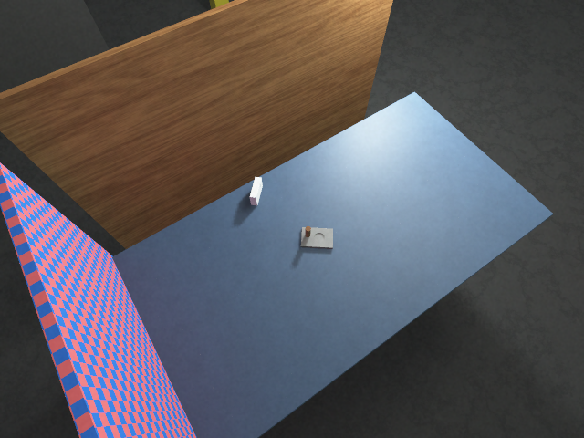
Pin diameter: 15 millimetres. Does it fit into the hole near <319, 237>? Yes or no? Yes.
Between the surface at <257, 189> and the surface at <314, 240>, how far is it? 235 millimetres.
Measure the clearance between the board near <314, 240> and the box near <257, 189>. 160 millimetres.
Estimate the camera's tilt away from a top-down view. 27°.
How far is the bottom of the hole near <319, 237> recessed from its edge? 3 millimetres.
